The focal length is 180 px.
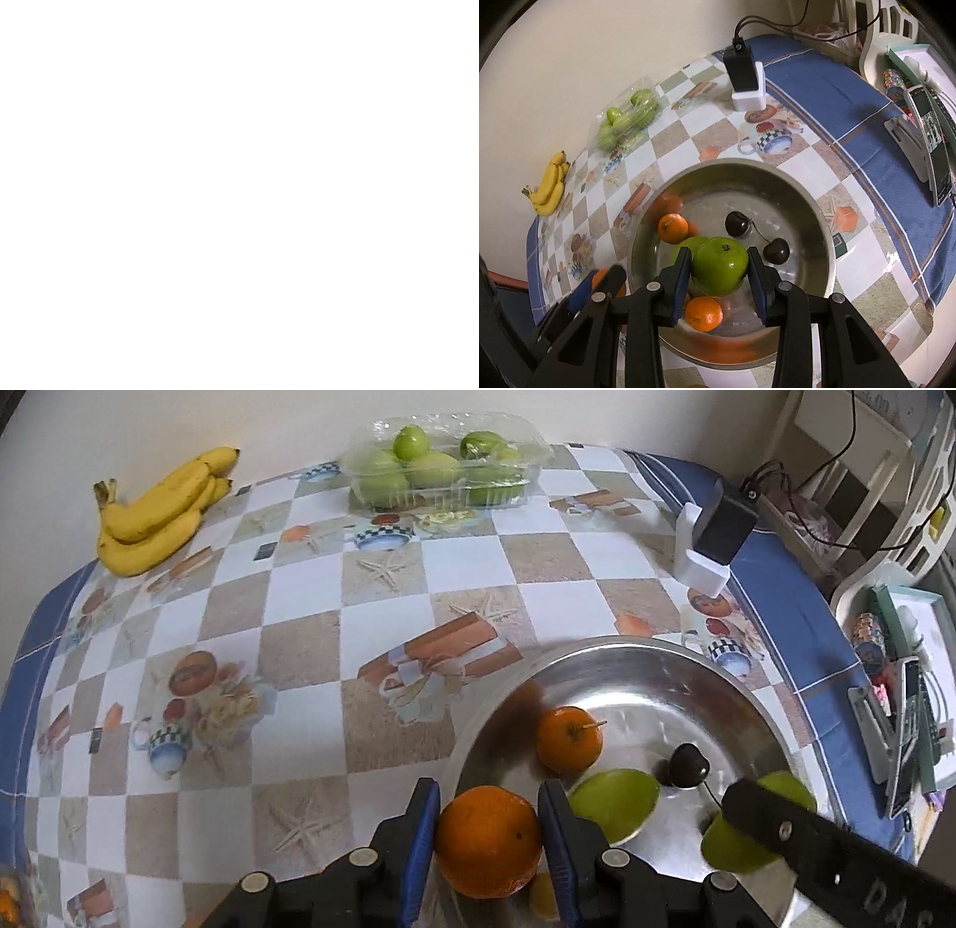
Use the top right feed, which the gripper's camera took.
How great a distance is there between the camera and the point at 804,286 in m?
0.161

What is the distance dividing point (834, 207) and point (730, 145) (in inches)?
6.33

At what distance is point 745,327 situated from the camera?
170 millimetres

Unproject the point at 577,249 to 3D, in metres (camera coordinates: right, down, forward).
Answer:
(-0.298, 0.096, 0.302)

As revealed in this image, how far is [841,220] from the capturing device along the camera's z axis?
0.170 m

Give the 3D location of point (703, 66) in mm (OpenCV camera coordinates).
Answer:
(-32, -331, 345)

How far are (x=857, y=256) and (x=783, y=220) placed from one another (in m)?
0.099

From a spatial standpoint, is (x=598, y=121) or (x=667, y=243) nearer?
(x=667, y=243)

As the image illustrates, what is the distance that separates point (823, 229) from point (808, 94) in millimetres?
225

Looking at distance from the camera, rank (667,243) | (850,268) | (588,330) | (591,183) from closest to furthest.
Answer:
(588,330) < (850,268) < (667,243) < (591,183)

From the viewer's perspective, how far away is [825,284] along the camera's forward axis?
133 millimetres

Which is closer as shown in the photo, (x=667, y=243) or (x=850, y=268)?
(x=850, y=268)

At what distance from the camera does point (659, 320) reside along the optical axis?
63 mm

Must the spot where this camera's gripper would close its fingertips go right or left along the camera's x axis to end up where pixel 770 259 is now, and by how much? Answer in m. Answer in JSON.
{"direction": "right", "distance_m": 0.053}

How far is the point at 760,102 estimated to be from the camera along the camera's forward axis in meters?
0.238

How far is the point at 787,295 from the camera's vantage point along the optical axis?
0.068m

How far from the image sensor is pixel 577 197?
35.7 centimetres

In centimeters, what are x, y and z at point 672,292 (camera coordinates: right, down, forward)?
(-2.0, 3.9, 7.4)

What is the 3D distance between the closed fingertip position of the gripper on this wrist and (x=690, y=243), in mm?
65

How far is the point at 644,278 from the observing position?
8.34 inches

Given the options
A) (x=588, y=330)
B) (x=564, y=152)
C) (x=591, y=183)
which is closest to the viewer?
(x=588, y=330)

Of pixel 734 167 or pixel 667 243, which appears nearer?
pixel 734 167

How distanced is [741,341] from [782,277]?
0.087 m

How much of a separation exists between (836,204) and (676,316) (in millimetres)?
196

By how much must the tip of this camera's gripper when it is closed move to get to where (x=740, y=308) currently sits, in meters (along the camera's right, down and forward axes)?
(0.026, 0.078, 0.051)

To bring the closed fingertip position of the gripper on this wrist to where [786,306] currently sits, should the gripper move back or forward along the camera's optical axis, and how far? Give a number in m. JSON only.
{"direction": "back", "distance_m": 0.064}

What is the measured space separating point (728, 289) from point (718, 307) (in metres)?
0.095
